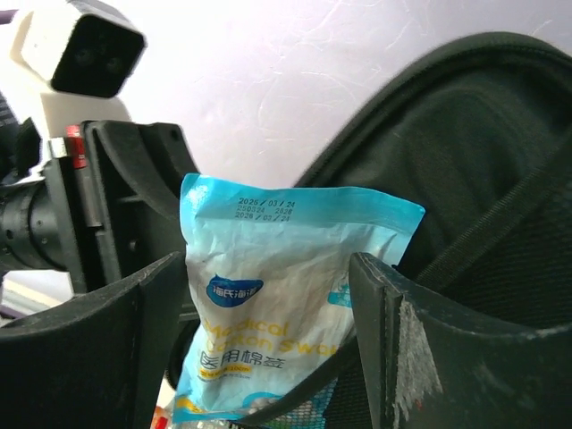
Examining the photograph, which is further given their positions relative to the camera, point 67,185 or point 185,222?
point 67,185

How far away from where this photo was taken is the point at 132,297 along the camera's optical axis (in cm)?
9.2

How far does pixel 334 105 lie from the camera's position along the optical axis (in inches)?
18.19

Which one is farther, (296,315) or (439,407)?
(296,315)

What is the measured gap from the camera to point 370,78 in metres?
0.44

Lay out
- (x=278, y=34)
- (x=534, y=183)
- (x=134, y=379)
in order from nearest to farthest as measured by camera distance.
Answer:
1. (x=134, y=379)
2. (x=534, y=183)
3. (x=278, y=34)

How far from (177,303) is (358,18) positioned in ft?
1.33

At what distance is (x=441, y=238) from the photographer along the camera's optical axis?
13.3 cm

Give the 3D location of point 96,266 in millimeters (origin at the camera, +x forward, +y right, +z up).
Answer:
(175, -95, -24)

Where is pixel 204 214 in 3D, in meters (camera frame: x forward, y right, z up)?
(0.126, -0.030, 0.001)

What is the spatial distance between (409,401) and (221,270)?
0.08m

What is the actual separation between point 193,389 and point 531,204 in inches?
5.95

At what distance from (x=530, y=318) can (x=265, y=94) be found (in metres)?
0.40

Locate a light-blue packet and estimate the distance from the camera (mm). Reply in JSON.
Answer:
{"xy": [295, 232], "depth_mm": 133}

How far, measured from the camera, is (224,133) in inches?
19.16

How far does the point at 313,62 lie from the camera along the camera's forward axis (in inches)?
17.19

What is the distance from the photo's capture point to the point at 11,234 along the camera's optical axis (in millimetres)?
194

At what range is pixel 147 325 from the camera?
100mm
